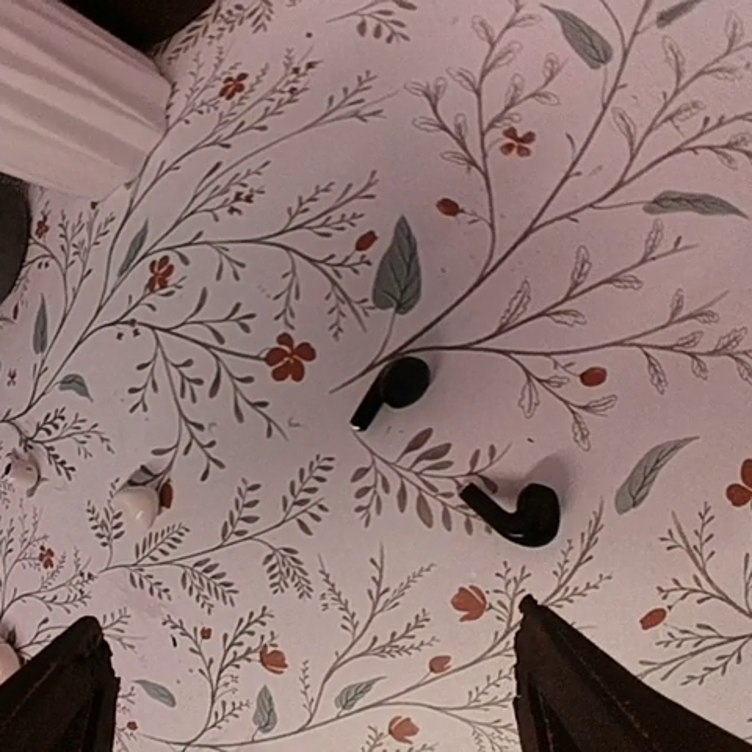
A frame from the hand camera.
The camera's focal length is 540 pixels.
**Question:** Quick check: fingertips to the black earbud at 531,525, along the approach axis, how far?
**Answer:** roughly 0.043 metres

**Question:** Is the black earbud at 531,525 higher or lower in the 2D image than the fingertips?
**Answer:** higher

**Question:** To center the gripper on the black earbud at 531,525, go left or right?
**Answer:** right

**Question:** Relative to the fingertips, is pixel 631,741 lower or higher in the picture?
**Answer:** lower

